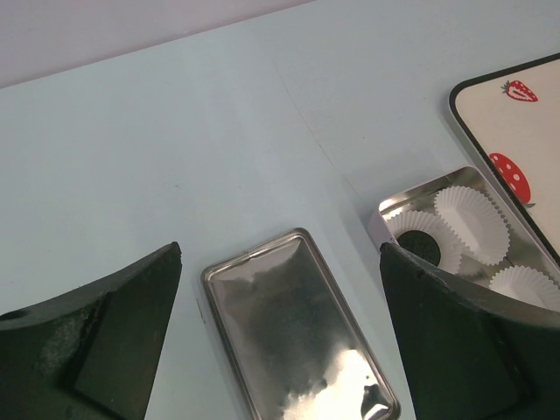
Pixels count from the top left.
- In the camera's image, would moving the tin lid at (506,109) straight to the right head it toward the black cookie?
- no
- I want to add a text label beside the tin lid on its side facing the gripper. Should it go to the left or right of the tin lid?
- left
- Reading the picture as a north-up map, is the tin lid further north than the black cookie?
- yes
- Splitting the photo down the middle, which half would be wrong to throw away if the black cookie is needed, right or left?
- right
